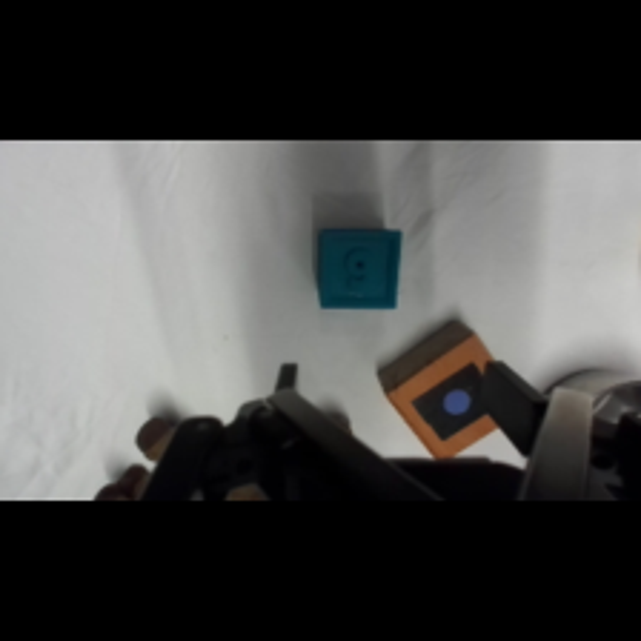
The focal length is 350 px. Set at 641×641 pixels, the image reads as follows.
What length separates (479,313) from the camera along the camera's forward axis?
308mm

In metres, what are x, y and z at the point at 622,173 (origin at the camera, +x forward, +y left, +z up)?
(0.282, -0.245, 0.124)

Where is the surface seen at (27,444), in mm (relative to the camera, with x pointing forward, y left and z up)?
(329, 280, -115)

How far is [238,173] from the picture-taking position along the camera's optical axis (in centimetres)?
27.4

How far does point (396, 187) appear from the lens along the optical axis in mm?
280

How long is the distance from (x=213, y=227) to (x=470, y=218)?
213 mm

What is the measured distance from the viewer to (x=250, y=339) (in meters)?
0.308

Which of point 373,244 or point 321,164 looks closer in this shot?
point 373,244

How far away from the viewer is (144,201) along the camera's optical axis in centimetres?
27.7

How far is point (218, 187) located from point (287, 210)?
0.057 meters

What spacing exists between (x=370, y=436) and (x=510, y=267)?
0.655ft

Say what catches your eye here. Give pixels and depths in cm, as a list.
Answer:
- metal bowl (619, 402): 32.2 cm
- wooden block (450, 399): 28.6 cm
- blue cube (356, 270): 24.7 cm

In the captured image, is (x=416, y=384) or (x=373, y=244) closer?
(x=373, y=244)

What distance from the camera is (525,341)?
1.037 feet

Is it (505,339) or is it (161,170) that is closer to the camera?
(161,170)

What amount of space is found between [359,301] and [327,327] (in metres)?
0.062

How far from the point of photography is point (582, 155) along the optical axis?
278mm

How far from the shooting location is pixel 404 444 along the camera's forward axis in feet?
1.115
